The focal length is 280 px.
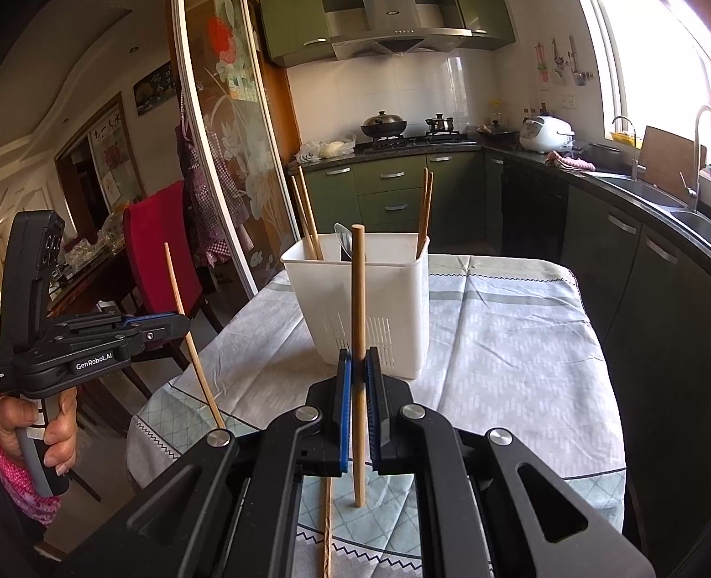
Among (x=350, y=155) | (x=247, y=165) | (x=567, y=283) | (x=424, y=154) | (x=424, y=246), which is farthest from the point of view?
(x=350, y=155)

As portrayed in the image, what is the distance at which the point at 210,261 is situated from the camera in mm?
1346

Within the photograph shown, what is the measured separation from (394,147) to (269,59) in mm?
1087

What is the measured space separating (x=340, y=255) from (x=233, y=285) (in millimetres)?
2091

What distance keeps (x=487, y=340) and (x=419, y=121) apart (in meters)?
2.118

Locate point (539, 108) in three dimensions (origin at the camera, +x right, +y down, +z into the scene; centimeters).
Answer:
(125.6, -123.2, 130.7)

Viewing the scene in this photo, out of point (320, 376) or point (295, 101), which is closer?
point (320, 376)

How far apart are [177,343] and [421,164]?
5.480 feet

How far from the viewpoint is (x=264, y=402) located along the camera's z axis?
12.60 inches

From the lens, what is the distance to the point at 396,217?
1823 mm

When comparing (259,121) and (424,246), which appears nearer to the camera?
(424,246)

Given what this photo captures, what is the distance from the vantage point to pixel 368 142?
1974 mm

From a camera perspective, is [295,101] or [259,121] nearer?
[259,121]

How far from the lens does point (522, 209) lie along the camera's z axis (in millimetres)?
1226

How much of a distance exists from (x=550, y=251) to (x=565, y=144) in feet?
2.176

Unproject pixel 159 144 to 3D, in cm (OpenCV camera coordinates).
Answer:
(-190.2, -141.3, 197.1)

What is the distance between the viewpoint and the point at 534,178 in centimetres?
102.5

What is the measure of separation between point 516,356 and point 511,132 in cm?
186.2

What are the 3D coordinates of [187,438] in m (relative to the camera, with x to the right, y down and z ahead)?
(-0.216, 0.192, 0.277)

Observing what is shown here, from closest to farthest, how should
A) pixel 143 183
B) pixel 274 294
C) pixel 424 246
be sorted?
pixel 424 246 < pixel 274 294 < pixel 143 183

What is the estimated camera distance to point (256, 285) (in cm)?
113.7

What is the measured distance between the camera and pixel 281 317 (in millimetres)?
468

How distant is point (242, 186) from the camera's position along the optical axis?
108.4 centimetres
